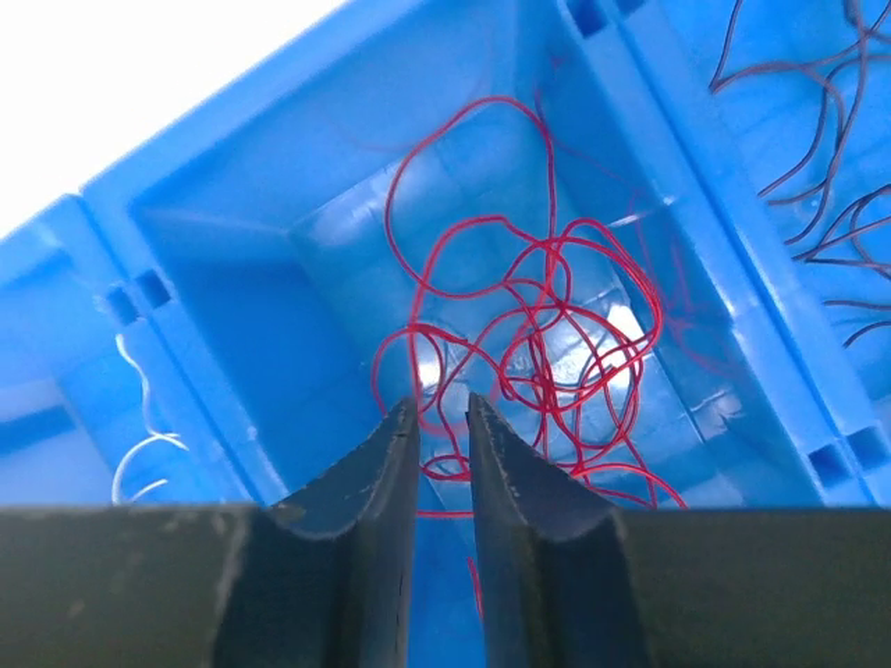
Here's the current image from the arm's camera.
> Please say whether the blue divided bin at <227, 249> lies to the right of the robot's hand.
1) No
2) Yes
1
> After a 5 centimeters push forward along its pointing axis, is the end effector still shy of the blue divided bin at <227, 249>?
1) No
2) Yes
2
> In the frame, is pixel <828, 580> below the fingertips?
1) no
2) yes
2
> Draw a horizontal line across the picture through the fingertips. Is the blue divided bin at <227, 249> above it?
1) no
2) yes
2
